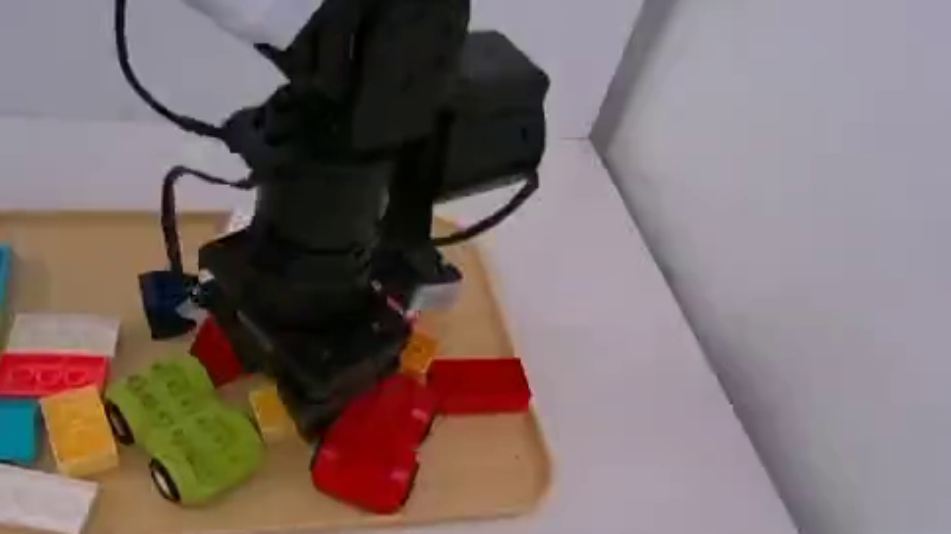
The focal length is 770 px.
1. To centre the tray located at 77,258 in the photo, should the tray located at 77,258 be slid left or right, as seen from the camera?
Right
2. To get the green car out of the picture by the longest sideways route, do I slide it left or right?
Right
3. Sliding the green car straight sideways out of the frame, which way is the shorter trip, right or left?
Left
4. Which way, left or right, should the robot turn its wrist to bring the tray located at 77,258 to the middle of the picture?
Left
